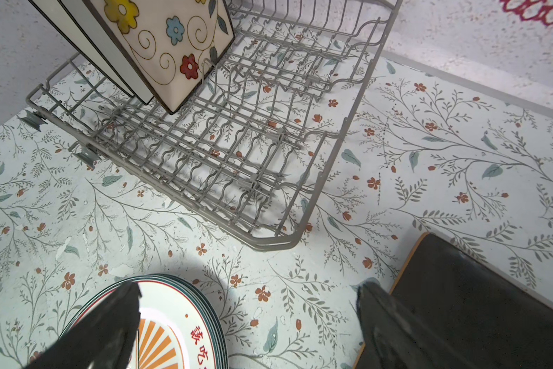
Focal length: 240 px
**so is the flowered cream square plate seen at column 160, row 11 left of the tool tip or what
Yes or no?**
yes

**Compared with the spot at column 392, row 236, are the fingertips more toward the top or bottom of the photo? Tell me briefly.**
The fingertips are nearer the bottom of the photo than the spot at column 392, row 236.

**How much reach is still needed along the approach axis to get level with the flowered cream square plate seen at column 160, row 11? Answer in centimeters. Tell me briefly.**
Around 33.6 centimeters forward.

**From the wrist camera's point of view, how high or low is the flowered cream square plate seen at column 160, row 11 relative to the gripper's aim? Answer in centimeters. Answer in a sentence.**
Go 11.6 centimeters up.

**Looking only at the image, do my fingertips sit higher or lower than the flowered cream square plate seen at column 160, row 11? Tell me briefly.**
The fingertips are lower in the image.

